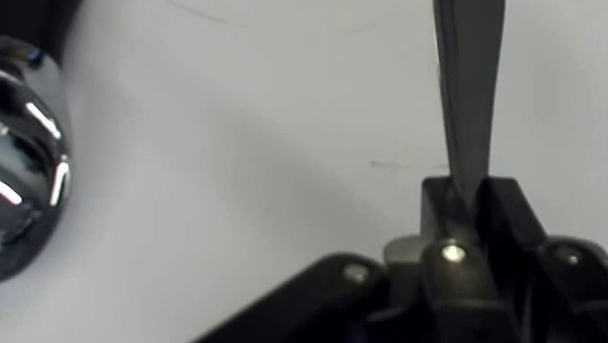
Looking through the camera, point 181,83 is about 238mm away.
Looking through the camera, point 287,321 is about 108mm away.
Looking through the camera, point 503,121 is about 248mm away.
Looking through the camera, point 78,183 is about 226mm away.
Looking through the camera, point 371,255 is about 231mm away.
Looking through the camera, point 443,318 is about 101mm away.
